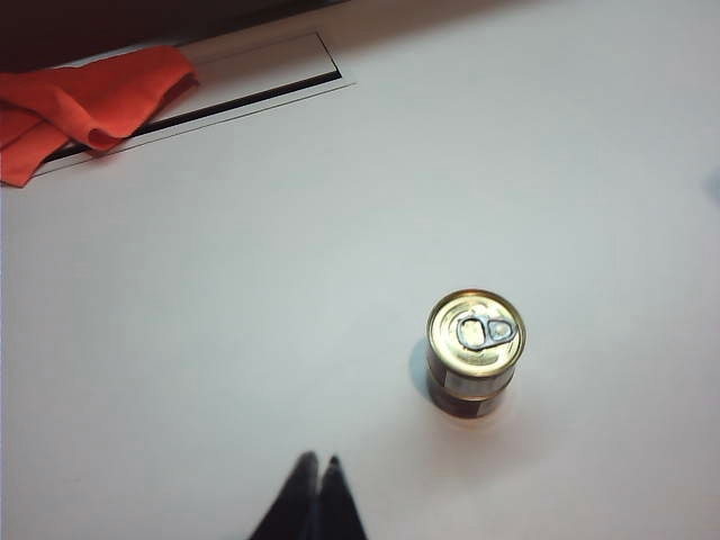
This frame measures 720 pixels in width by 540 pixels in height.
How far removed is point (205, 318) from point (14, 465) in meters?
0.152

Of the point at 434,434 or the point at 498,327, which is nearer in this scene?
the point at 498,327

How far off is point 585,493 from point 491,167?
0.887 ft

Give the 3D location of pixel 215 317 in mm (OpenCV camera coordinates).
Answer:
(-117, 35, 387)

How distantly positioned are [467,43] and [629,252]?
300mm

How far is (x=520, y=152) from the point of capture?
46.1 cm

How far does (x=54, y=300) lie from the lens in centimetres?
40.7

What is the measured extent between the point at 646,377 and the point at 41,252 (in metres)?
0.479

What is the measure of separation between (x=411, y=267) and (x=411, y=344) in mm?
67

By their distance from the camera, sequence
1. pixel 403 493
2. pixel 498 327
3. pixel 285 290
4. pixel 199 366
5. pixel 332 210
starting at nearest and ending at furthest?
pixel 498 327 < pixel 403 493 < pixel 199 366 < pixel 285 290 < pixel 332 210

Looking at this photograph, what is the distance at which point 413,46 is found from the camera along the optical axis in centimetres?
56.2

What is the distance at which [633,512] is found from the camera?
294mm

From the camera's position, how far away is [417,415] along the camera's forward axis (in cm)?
33.4

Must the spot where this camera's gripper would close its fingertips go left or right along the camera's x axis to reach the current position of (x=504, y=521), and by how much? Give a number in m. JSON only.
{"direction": "right", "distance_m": 0.087}

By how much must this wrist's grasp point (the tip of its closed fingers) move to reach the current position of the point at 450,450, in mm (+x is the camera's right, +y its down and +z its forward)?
(60, 74, 225)

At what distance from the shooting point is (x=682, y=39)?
533 mm

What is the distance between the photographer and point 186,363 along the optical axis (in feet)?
1.206

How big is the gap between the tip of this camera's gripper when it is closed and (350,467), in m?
0.240

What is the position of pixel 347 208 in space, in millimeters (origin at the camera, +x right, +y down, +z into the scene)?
(-19, -54, 439)

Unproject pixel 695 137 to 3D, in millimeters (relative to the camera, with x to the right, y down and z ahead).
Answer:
(289, -118, 454)

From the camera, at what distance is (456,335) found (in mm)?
288

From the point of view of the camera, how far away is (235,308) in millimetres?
391

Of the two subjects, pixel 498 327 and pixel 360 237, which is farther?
pixel 360 237

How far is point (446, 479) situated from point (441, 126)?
319 mm

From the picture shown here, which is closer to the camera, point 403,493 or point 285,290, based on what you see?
point 403,493

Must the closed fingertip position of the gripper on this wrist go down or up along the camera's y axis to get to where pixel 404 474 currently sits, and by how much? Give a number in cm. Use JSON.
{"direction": "down", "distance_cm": 8.7}

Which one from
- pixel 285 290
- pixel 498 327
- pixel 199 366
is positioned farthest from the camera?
pixel 285 290
